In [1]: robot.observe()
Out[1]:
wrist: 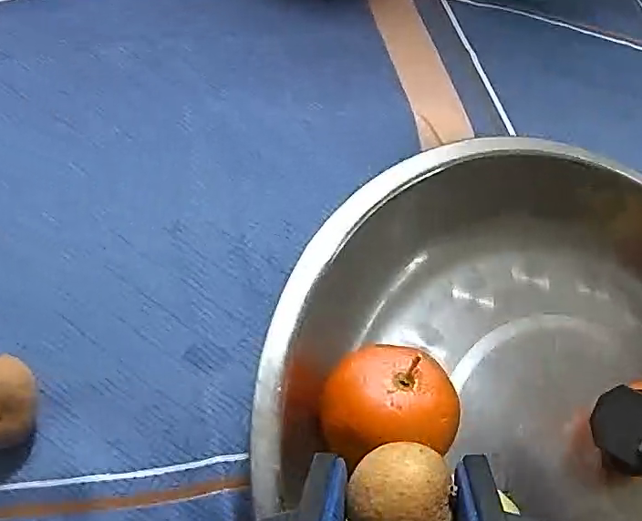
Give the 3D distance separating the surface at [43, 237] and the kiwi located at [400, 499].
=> Best guess: 0.145 m.
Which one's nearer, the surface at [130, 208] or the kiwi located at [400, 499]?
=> The kiwi located at [400, 499] is the nearer one.
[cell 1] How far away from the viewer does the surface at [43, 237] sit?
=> 0.177 m from the camera.
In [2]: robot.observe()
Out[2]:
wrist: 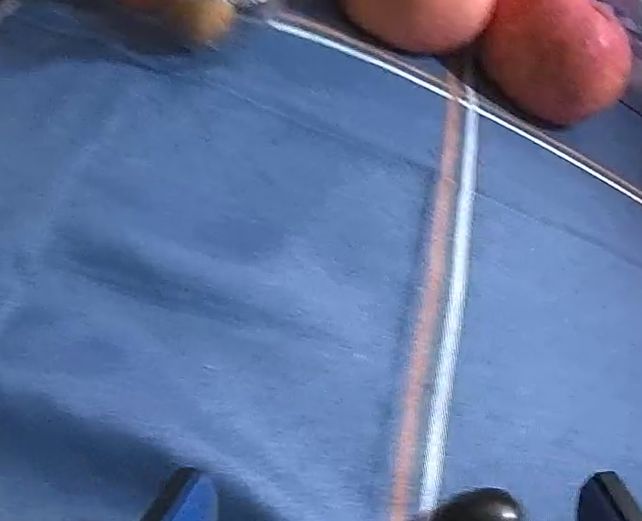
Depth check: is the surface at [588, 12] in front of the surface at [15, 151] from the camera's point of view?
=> No
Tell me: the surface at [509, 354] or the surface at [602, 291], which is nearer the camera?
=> Going with the surface at [509, 354].
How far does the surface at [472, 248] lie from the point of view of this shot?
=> It's about 0.203 m away.
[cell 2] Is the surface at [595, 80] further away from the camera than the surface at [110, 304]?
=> Yes
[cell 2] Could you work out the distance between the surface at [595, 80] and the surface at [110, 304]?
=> Best guess: 0.224 m.
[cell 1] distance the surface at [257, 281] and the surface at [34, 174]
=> The distance is about 0.094 m.
